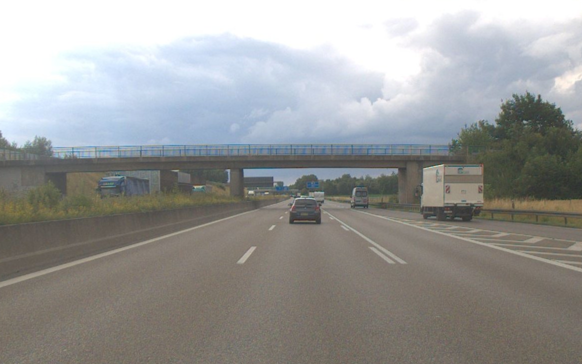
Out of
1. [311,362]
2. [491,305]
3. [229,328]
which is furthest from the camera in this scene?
[491,305]

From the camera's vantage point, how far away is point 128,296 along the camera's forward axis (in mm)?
12480

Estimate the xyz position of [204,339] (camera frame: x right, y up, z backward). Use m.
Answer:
(-0.92, -1.60, -8.64)

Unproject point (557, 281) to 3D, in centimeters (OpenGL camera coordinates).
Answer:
(485, -173, -1448)

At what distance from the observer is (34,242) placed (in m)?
17.5

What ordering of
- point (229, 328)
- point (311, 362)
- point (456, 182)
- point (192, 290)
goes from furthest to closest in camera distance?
1. point (456, 182)
2. point (192, 290)
3. point (229, 328)
4. point (311, 362)

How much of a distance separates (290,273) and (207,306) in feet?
16.5

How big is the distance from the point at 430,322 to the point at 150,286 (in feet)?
19.3

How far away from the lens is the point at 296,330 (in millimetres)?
9146

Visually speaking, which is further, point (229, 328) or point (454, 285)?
point (454, 285)

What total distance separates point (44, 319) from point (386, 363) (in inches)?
192

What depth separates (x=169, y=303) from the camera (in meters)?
11.7

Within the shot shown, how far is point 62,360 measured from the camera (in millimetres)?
7570

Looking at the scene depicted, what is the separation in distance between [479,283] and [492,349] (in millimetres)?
6550

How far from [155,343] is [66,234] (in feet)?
39.7

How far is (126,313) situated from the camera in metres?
10.6

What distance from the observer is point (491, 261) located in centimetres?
1893

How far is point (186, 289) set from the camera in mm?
13425

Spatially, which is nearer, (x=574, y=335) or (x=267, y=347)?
(x=267, y=347)

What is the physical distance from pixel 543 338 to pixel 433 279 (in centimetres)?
625

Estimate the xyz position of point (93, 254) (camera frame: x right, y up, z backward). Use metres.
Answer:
(-5.22, -1.82, -21.55)

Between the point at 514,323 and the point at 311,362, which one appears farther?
the point at 514,323

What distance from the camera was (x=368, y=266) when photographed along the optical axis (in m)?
17.6
